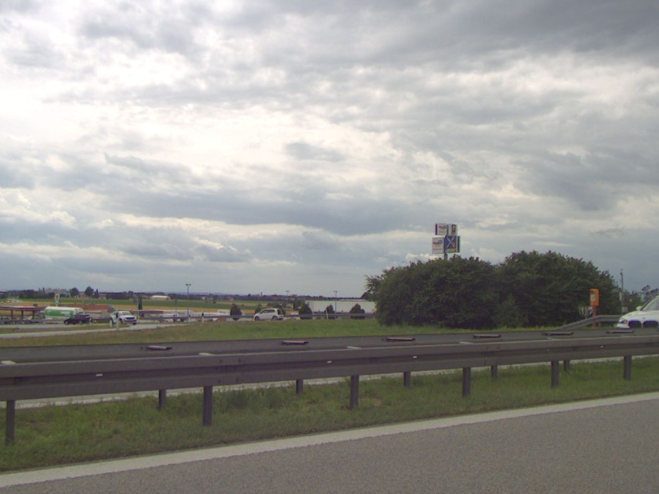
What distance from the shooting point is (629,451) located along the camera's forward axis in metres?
6.09

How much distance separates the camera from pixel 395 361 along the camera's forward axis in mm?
7767

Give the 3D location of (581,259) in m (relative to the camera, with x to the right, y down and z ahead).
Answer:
(19.14, 1.01, 52.61)

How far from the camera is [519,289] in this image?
50893 mm

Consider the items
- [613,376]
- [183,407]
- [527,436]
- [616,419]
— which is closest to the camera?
[527,436]

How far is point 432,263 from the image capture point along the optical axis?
52520 millimetres

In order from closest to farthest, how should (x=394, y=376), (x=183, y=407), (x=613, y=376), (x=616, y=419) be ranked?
(x=183, y=407) → (x=616, y=419) → (x=394, y=376) → (x=613, y=376)

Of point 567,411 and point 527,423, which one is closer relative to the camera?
point 527,423

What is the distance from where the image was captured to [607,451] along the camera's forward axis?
6.01 metres

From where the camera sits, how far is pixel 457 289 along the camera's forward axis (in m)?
50.0

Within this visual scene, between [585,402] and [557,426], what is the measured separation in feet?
5.89

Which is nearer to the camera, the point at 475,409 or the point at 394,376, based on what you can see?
the point at 475,409

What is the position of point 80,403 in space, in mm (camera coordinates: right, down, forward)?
(-2883, 1740, 6971)

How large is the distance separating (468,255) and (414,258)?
4.30 meters

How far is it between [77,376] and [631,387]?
26.2 feet

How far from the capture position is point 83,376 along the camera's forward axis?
5.42 m

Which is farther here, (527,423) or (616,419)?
(616,419)

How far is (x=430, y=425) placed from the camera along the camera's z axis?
6695 mm

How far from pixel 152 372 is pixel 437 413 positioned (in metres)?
3.33

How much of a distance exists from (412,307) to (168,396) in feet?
143

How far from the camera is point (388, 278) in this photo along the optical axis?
53180 mm

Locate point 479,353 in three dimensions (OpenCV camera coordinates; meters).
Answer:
(1.96, 1.36, 8.78)

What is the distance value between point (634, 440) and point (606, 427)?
61 cm
